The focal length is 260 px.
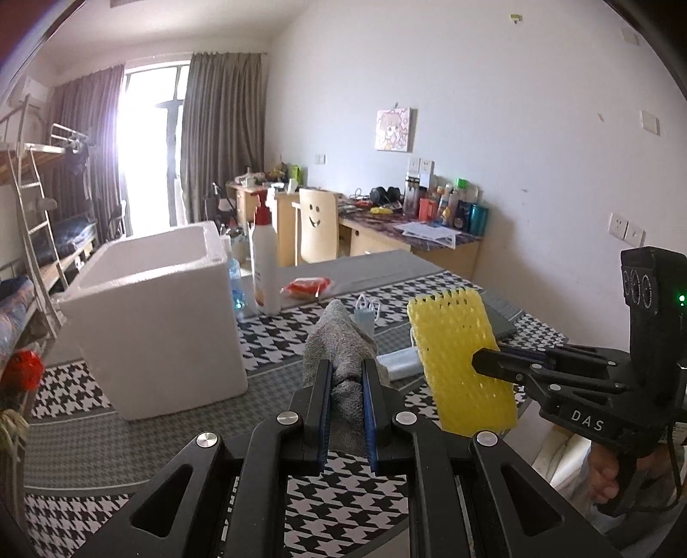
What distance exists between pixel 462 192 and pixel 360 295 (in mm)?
1036

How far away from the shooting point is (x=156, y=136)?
2380mm

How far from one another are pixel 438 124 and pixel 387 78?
23.15 inches

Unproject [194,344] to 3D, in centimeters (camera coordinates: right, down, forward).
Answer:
(-14.1, 4.2, 21.7)

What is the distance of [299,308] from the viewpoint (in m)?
0.46

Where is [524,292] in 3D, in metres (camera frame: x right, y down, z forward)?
(0.863, -0.032, 1.071)

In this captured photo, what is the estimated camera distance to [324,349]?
0.12 m

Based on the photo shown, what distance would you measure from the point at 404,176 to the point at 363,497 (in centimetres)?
165.7

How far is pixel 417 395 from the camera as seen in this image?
0.30 m

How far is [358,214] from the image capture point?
1.24m

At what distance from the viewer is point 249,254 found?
2.57 meters

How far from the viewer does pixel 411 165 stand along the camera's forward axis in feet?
4.68

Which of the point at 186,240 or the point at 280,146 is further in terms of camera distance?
the point at 280,146

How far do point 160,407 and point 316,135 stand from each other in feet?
8.36

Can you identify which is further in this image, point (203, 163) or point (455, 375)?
point (203, 163)

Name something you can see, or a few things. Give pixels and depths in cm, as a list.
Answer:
- foam box (155, 318): 18.4 cm

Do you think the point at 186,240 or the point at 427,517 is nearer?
the point at 427,517

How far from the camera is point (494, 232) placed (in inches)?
44.53
